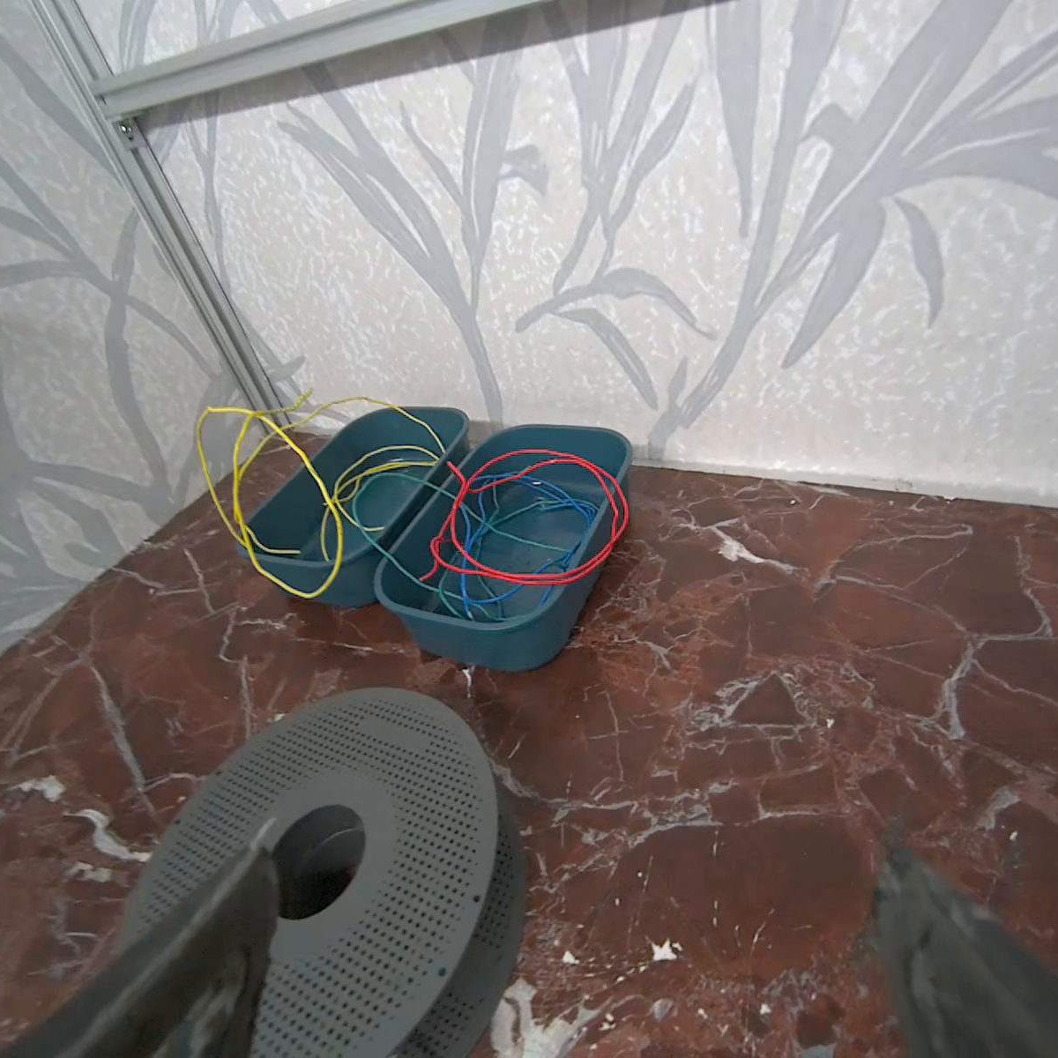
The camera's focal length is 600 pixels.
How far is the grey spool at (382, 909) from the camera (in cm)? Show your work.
True span ≈ 20.7 cm
Opposite edges: (220, 767), (494, 1006)
Apparent span = √((494 - 220)² + (1006 - 767)²) = 364 px
Distance = focal length × true span / apparent span = 600 × 20.7 / 364 = 34.1 cm
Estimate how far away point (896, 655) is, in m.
0.411
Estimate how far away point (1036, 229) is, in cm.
41.9
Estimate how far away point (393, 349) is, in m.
0.742
